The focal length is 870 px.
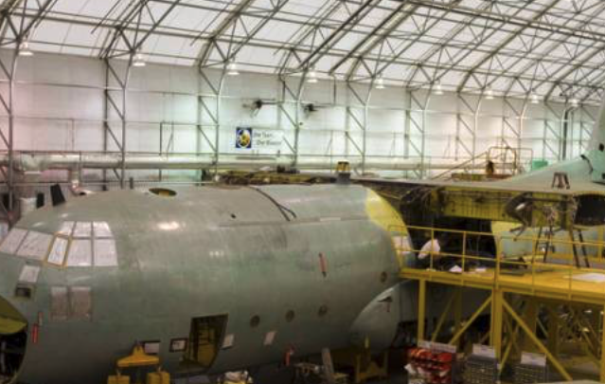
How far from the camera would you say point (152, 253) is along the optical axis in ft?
59.3

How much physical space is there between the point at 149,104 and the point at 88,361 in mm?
30445

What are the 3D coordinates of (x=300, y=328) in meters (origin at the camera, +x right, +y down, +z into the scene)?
(-0.05, 3.24, 20.61)

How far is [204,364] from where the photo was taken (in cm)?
1928

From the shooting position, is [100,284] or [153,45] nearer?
[100,284]

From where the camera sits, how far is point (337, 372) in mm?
23837

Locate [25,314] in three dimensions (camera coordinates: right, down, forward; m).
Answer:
(-5.33, 2.35, 16.78)

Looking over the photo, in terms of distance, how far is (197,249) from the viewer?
18.7m

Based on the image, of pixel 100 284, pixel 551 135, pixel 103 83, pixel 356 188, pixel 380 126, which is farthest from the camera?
pixel 551 135

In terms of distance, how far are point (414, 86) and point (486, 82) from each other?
25.1ft

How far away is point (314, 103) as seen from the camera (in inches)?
2165

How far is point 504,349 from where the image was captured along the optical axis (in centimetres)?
2475

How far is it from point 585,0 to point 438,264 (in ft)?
126

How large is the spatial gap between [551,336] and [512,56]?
137 ft

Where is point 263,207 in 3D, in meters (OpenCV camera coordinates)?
(-0.94, 0.37, 21.14)

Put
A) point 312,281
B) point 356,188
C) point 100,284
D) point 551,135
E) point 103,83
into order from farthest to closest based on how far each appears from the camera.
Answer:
1. point 551,135
2. point 103,83
3. point 356,188
4. point 312,281
5. point 100,284

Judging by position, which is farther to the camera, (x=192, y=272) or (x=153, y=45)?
(x=153, y=45)

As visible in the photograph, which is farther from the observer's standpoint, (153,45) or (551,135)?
(551,135)

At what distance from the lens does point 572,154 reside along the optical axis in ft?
257

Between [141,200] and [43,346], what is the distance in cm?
407

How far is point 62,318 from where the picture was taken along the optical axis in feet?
55.5

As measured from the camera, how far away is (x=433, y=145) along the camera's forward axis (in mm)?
63697

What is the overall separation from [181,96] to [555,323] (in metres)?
28.7
